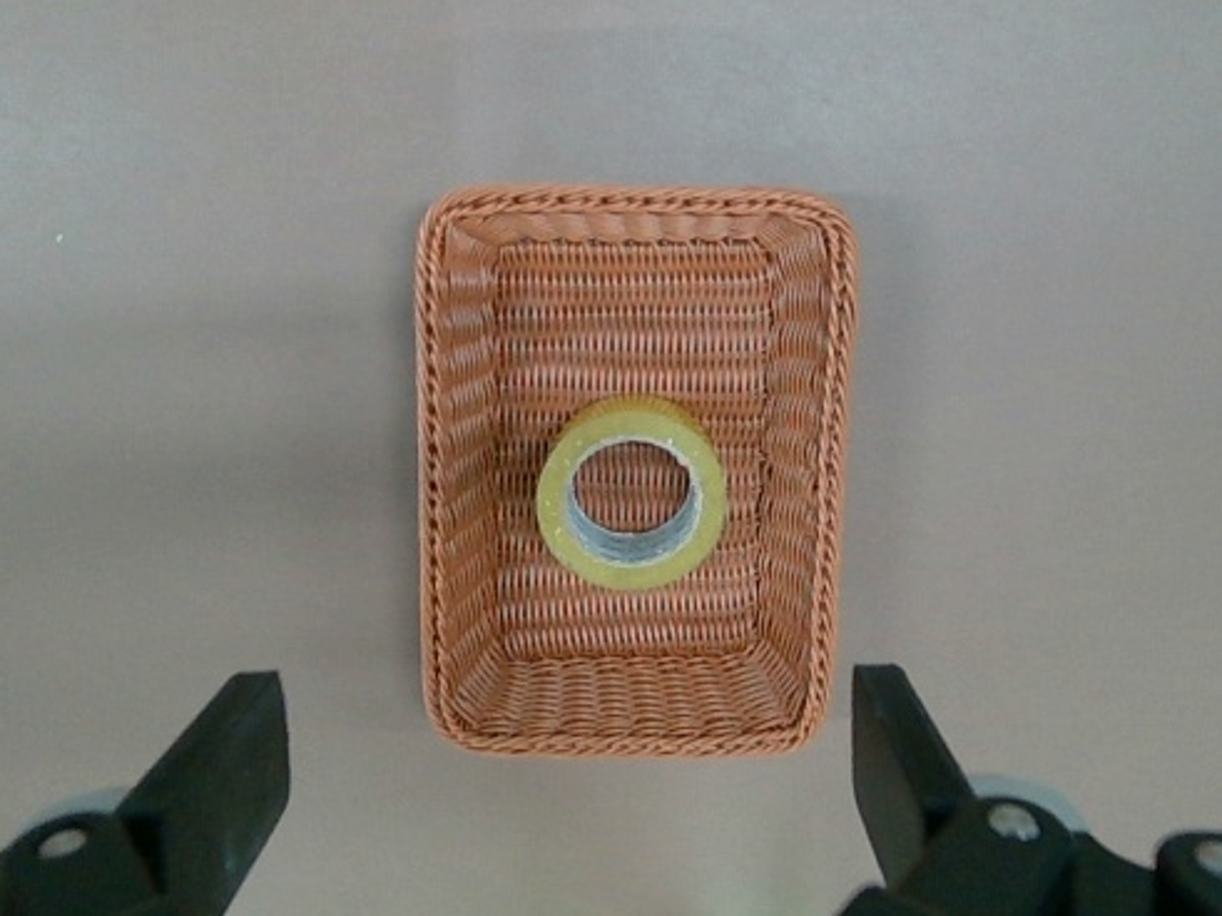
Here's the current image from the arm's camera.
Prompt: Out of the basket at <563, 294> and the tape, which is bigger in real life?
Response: the basket

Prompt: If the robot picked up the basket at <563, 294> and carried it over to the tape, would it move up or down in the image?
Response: down

